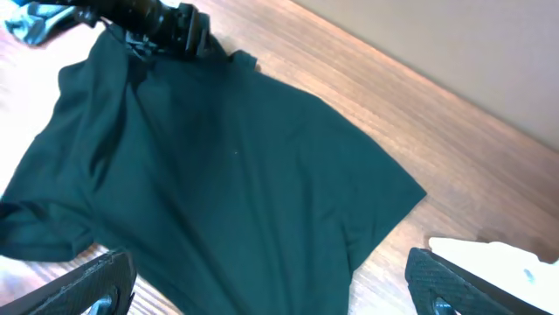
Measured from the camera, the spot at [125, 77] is 41.8 centimeters away.
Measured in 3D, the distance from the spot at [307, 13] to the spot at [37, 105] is 50.1 centimeters.
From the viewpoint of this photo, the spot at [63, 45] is 47.6 centimeters away.
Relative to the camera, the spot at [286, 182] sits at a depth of 44.3 centimeters.
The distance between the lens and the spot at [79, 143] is 40.1 centimeters.
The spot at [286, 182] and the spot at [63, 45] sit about 44.4 centimeters from each other.
